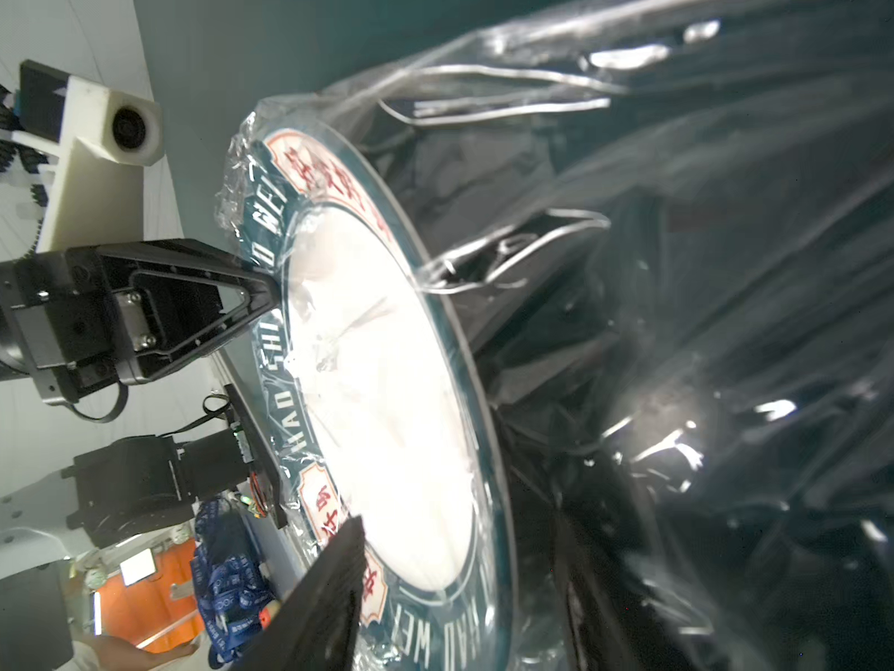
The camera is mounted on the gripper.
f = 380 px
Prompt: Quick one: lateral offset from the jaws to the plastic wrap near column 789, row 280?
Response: right by 1.8 inches

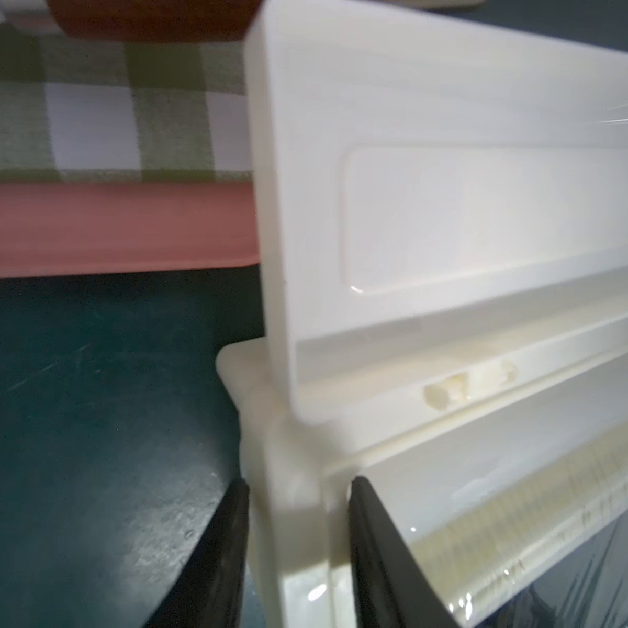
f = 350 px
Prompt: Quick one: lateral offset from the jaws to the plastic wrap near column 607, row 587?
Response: right by 11.1 inches

